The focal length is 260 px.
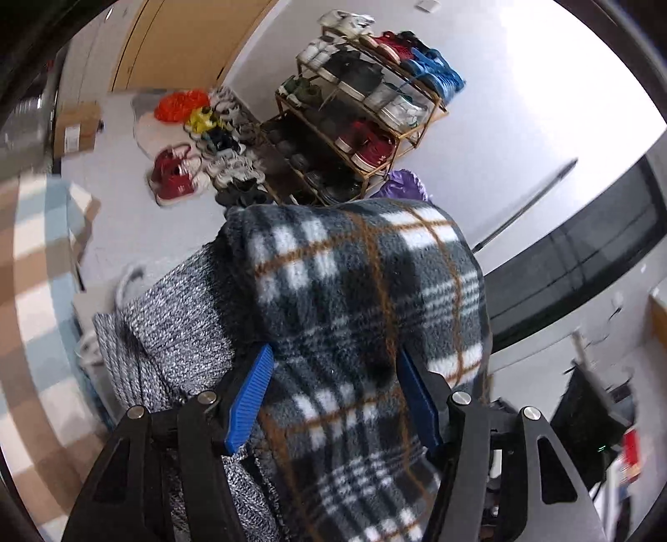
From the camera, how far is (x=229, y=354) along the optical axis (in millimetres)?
107

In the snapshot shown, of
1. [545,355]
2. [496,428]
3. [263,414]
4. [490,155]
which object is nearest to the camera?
[496,428]

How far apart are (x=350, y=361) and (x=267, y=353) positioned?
0.123ft

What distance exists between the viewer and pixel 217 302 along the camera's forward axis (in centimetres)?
10.5

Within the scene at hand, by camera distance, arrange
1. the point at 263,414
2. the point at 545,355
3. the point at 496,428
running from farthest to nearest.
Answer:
the point at 545,355 > the point at 263,414 > the point at 496,428

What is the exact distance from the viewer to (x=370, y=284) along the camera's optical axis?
112mm

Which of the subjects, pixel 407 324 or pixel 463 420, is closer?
pixel 463 420

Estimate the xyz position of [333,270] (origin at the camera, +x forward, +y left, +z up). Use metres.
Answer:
(0.108, 0.000, 0.006)

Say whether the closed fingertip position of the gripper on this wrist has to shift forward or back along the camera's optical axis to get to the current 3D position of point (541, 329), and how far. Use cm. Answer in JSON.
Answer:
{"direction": "forward", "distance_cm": 123.2}

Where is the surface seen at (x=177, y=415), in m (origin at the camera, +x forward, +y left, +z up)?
(0.066, 0.052, -0.043)

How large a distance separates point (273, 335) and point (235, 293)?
2.5cm

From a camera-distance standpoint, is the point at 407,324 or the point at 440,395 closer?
the point at 440,395

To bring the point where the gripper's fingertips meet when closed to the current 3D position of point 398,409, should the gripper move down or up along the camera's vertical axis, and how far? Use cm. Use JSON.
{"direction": "down", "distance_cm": 2.9}

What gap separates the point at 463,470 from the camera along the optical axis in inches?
1.80

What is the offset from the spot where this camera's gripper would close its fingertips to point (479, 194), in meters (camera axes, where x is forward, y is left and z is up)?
(0.758, -0.585, 0.400)

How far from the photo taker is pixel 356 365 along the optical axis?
114 millimetres

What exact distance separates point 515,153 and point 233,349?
113.0 centimetres

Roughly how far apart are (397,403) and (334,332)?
0.172ft

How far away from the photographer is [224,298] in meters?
0.106

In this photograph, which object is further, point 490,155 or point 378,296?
point 490,155

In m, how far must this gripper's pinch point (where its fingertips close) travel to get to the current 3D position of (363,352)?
0.022

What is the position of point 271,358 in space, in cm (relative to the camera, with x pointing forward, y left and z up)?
(10.3, 2.6, -3.0)

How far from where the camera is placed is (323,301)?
0.106 metres

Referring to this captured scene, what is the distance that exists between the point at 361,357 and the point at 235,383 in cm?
5.7

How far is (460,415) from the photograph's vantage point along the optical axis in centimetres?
6.7

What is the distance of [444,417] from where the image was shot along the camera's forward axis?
0.071 m
